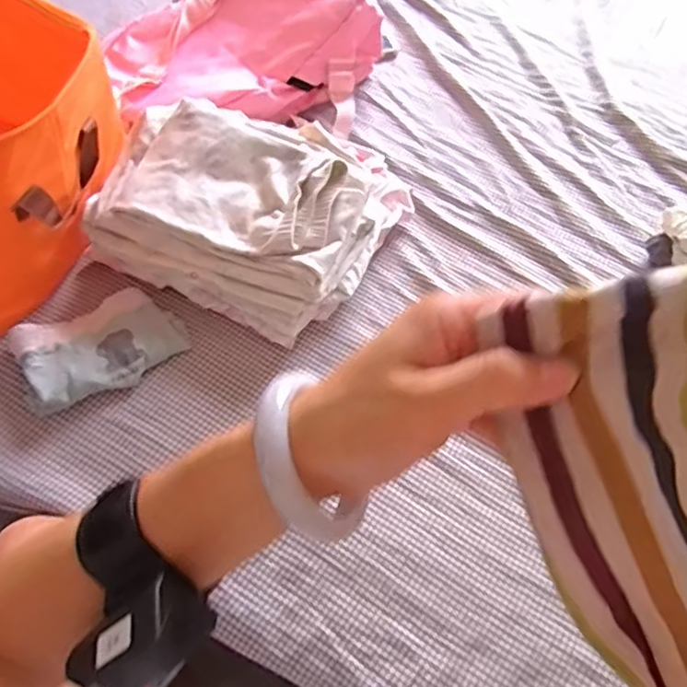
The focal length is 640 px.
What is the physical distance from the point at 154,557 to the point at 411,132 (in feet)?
2.270

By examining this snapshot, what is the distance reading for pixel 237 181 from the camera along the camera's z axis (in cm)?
64.8

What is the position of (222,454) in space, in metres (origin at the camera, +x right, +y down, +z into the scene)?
(-0.052, 0.048, 0.277)

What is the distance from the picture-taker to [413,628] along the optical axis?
525mm

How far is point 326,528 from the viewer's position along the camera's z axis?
27.3cm

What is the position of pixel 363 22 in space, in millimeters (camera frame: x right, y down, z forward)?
(24, -393, 787)

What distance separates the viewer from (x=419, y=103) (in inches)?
34.49

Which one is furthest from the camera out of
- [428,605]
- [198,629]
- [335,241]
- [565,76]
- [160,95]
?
[565,76]

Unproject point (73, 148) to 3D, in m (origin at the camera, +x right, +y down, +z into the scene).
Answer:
(-0.252, -0.181, 0.598)

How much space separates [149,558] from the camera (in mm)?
289

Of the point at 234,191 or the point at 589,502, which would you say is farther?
the point at 234,191

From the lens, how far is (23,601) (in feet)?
1.022

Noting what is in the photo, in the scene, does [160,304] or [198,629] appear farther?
[160,304]

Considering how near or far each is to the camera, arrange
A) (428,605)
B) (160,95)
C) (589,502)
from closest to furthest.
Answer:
(589,502)
(428,605)
(160,95)

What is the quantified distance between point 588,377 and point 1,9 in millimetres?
732

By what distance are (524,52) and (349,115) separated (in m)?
0.324

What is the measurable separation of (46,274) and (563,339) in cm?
55.9

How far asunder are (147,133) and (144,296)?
0.168 metres

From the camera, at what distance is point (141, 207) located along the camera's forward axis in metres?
0.617

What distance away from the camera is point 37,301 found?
2.141ft

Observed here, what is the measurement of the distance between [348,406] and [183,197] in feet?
1.459

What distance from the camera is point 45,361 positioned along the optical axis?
0.596 m

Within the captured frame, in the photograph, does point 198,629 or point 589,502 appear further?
point 198,629
